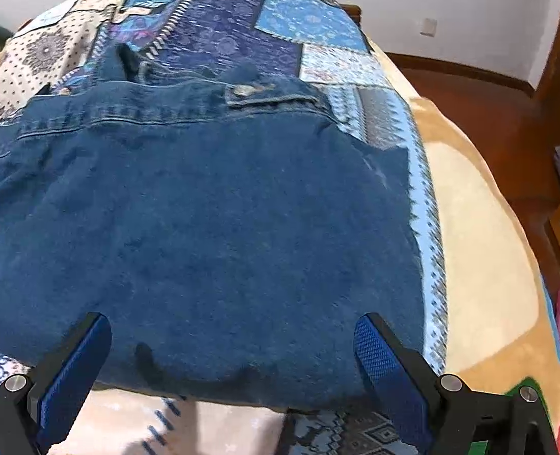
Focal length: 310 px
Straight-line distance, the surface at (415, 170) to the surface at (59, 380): 263 mm.
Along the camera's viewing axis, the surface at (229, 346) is 144 mm out.
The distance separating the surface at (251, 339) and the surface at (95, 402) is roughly 102 mm.
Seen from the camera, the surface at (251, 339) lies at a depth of 147 mm.
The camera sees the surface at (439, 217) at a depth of 215 mm.
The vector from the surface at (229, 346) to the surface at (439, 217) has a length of 174 mm.
